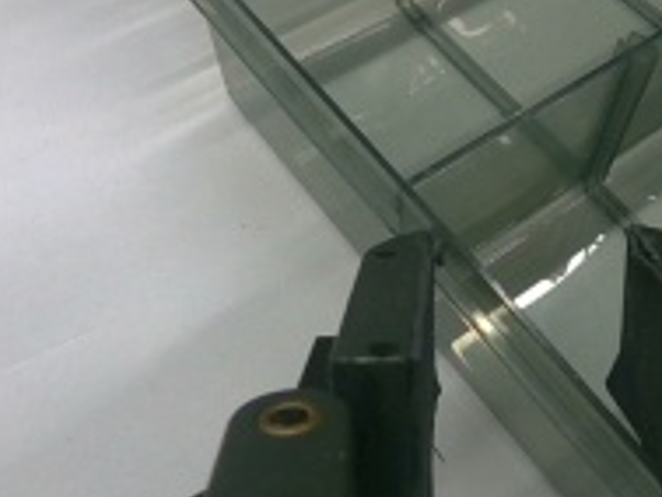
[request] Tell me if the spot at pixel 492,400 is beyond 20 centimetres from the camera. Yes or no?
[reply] No
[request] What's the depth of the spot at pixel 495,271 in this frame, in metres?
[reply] 0.146 metres
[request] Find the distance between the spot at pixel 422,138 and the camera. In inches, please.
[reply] 6.4 inches
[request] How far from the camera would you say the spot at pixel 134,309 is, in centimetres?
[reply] 15.1 centimetres
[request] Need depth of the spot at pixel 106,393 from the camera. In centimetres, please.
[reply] 14.3 centimetres
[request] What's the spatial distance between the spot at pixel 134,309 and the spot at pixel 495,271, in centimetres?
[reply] 6.8 centimetres
